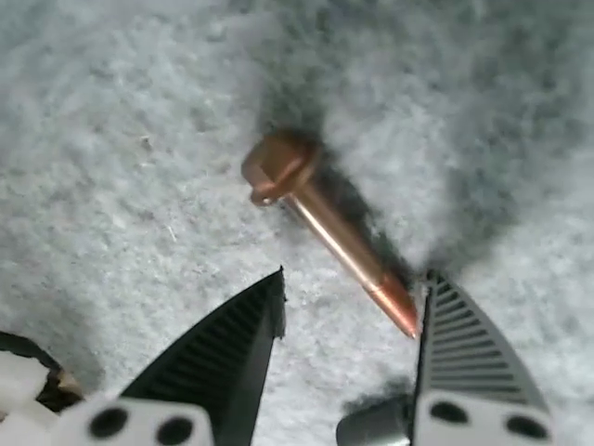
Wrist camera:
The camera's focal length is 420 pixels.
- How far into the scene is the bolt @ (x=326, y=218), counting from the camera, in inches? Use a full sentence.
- Along the camera's viewing axis, the bolt @ (x=326, y=218) is 4.4 in out.
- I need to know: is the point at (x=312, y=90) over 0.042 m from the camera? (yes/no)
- yes
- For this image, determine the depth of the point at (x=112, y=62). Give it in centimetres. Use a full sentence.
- From the lens, the point at (x=112, y=62) is about 11.0 cm away.
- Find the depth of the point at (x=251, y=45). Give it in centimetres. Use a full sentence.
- The range from the camera to the point at (x=251, y=45) is 9.5 cm.
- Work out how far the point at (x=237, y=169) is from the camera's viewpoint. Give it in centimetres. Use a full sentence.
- In this image, the depth of the point at (x=237, y=169) is roughly 11.7 cm.
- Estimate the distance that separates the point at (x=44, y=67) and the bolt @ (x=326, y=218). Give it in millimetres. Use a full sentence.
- Between the point at (x=44, y=67) and the bolt @ (x=326, y=218), the distance is 89 mm.
